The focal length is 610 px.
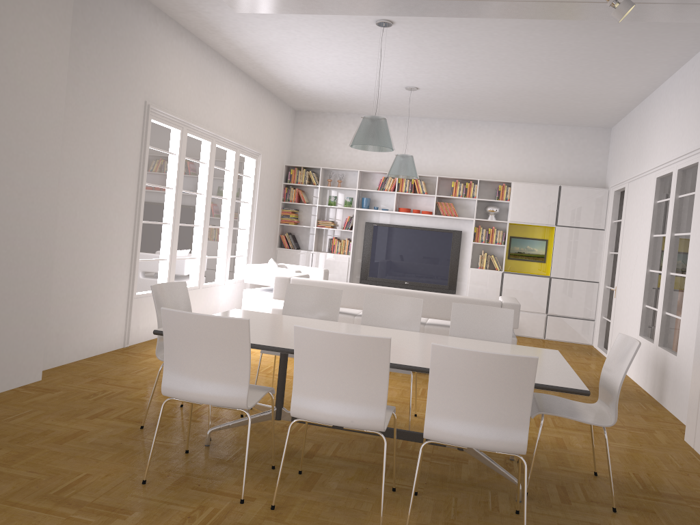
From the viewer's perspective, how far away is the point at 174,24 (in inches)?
258

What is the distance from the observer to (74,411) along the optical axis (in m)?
4.12

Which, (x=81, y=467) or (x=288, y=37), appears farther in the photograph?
(x=288, y=37)

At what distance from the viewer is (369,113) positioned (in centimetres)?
1057

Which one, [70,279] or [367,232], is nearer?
[70,279]

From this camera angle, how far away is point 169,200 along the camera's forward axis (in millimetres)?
6919

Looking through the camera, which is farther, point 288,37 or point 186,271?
point 186,271

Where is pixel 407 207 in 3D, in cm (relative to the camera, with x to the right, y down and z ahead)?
(100, -73, 1045)

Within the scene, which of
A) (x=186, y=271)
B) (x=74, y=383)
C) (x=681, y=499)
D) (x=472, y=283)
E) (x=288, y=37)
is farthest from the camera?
(x=472, y=283)

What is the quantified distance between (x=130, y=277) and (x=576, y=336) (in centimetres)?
685

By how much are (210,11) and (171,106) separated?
3.66 feet

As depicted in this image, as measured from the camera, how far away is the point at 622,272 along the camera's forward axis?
26.7 ft

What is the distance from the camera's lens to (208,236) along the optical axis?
8016 millimetres

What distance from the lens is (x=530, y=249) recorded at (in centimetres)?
1003

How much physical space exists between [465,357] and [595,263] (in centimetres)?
760

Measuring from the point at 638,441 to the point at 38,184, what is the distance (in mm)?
4974

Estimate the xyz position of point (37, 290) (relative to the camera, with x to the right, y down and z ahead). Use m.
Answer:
(-2.40, 0.31, 4.64)

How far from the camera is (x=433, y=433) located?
2.84 meters

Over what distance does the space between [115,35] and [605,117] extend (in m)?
7.00

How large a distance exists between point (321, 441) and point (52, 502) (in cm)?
169

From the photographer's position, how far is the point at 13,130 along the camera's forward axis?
4.25 metres

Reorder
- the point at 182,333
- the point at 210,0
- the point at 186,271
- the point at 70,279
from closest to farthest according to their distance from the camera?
the point at 182,333
the point at 70,279
the point at 210,0
the point at 186,271

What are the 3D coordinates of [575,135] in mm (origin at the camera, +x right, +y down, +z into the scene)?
(3701, -1875, 9959)
